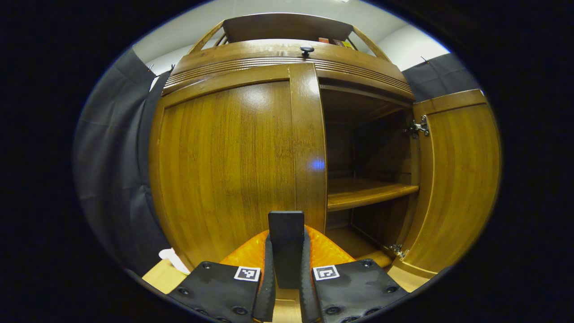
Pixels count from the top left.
Question: Please report the distance between the lens and pixel column 251, row 148.
Answer: 151 mm

Question: Distance of pixel column 274, row 203 from the lens?
Answer: 152 mm

Question: Would you say pixel column 402, row 193 sits under 500 mm away from the camera?
Answer: yes

Question: Quick one: depth of pixel column 313, row 113?
Answer: 145 mm

Question: How much distance lies between pixel column 322, row 224 and pixel column 402, row 193, point to point?
Answer: 224 mm

Question: what depth is pixel column 313, row 115 at
Answer: 146 mm

Question: What depth does the camera see pixel column 322, row 224 at?
Answer: 146 mm

